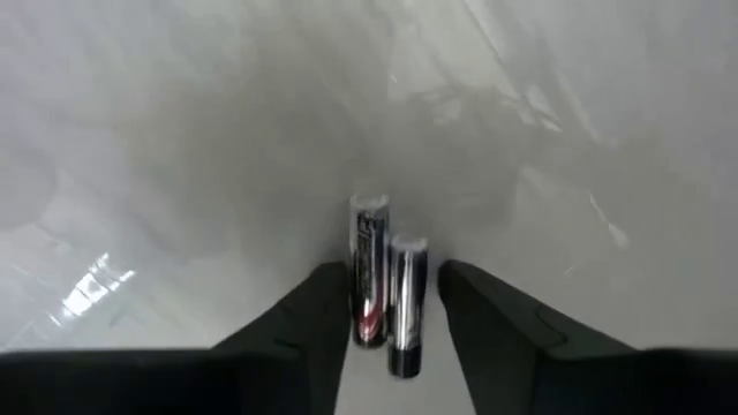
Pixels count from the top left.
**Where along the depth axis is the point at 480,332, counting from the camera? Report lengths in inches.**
3.3in

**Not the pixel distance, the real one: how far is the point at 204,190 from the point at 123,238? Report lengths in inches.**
0.9in

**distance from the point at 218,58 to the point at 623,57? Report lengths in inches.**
3.7in

